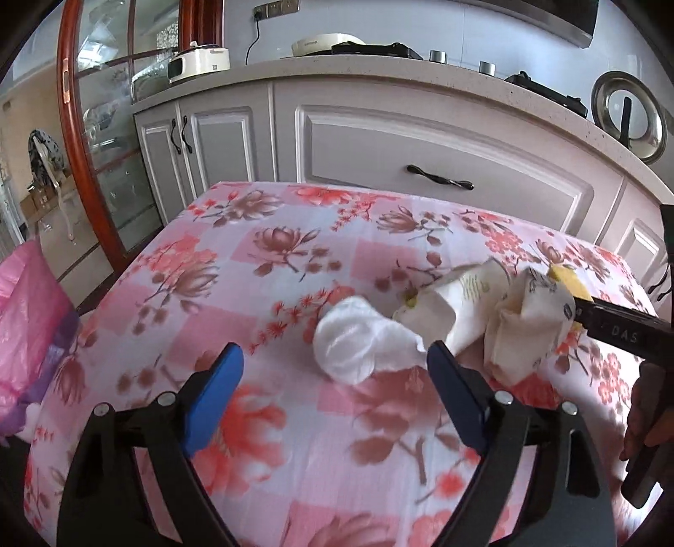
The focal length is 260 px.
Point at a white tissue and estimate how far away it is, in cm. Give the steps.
Pixel: (357, 342)
Opposite edges: (314, 349), (406, 328)
Size in the image = √((406 - 314)² + (349 - 328)²) = 94 px
True size ≈ 5.0 cm
Depth = focal length · true size / size in the image = 260 · 5.0 / 94 = 13.8 cm
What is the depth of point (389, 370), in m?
0.14
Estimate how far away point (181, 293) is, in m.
0.19
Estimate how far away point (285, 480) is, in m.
0.10
